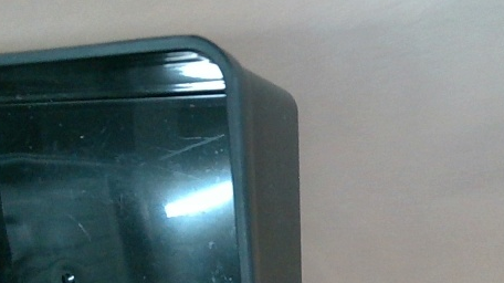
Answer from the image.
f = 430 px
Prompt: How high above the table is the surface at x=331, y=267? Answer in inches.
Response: 0.0 inches

